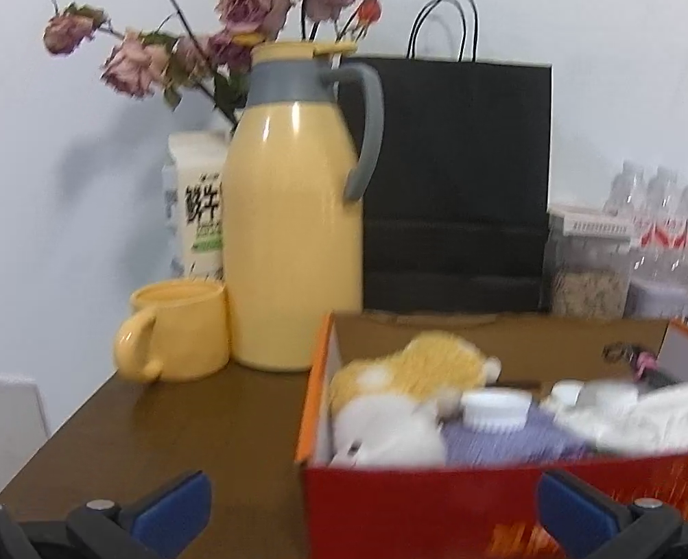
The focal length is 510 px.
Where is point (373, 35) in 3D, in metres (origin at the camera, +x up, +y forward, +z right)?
(0.339, 0.652, 0.036)

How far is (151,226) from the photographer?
0.73 meters

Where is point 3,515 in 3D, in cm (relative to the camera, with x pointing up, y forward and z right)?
(-4.2, 7.4, -6.6)

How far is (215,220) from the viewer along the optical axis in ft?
1.79

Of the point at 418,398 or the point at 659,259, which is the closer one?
the point at 418,398

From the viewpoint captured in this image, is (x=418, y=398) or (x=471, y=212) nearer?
(x=418, y=398)

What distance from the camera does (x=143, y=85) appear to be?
18.50 inches

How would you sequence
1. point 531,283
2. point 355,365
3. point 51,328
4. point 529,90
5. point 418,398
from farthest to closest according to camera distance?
point 51,328 > point 531,283 > point 529,90 > point 355,365 > point 418,398

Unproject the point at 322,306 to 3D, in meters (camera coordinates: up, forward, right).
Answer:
(-0.025, 0.478, -0.020)

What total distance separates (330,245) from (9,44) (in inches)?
27.92

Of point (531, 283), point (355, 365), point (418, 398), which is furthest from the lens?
point (531, 283)

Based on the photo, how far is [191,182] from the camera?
0.53 metres

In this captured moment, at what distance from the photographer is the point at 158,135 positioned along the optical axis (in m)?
0.70

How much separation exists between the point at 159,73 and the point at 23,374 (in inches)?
25.04

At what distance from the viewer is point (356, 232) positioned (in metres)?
0.49

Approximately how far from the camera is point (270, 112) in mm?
454

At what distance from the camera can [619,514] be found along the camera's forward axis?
0.09m

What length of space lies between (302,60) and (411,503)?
1.294 ft

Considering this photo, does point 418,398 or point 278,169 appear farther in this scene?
point 278,169

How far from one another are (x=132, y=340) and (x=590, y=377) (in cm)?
41.3

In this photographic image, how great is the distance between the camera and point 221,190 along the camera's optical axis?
0.48 meters

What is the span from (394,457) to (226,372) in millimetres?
282

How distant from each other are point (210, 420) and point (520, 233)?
408 millimetres
